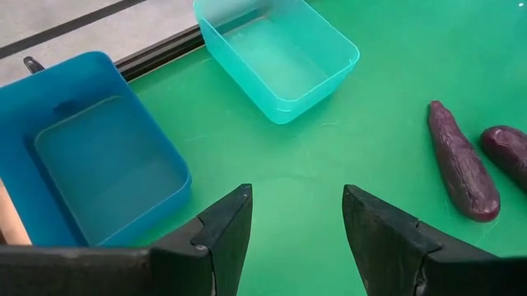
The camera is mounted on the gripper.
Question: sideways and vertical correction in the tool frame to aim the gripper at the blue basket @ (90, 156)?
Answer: Left by 7.9 in, down by 1.9 in

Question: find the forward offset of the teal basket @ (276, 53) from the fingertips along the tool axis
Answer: Approximately 12.0 in

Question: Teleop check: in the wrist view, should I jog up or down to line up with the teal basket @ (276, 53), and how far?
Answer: Up by 2.2 in

